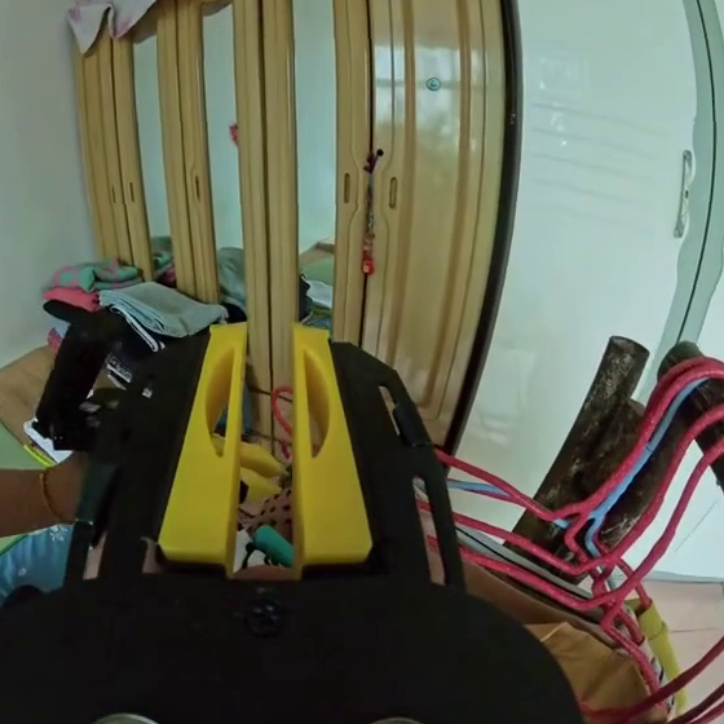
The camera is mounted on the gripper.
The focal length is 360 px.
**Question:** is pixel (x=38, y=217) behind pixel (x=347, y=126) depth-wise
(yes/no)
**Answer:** yes

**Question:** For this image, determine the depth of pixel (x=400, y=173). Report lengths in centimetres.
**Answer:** About 127 cm from the camera.

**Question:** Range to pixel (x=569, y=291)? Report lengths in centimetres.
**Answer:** Somewhere near 118 cm.

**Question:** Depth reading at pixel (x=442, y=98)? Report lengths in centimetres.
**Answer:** 111 cm.

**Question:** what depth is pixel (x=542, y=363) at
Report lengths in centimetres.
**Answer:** I'd estimate 131 cm.

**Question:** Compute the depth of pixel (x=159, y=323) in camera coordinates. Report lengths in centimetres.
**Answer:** It's about 130 cm away.

